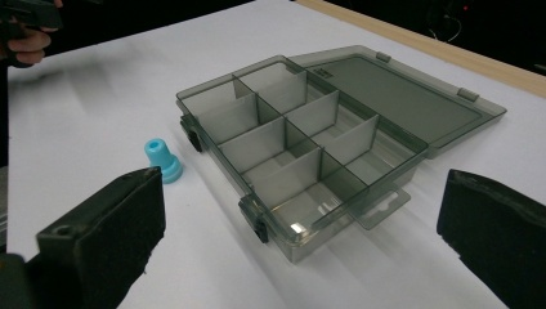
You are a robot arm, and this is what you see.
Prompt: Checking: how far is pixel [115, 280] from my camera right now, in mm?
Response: Close to 64 millimetres.

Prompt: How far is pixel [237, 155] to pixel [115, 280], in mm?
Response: Straight line: 176 millimetres.

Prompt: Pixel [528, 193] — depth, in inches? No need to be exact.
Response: About 9 inches from the camera.

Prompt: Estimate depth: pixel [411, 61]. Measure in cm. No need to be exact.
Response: Looks like 38 centimetres.

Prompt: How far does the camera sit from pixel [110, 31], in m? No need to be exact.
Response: 0.60 metres.

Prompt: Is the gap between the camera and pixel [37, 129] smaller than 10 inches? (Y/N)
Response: N

